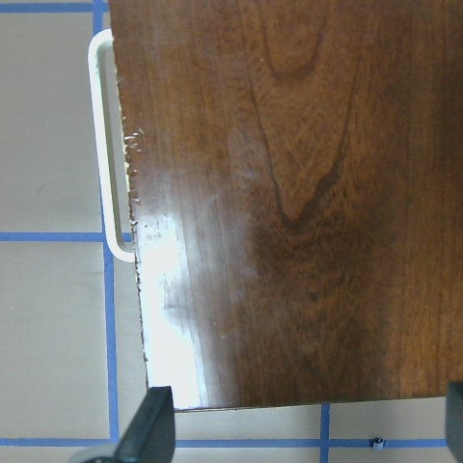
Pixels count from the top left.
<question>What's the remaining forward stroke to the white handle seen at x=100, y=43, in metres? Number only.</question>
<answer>0.172</answer>
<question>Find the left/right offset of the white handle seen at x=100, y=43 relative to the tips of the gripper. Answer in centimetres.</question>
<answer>13.4 left</answer>
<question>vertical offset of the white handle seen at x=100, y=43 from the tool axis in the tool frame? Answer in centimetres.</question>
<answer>17.2 up</answer>
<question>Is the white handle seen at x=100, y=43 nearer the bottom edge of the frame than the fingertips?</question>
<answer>no</answer>
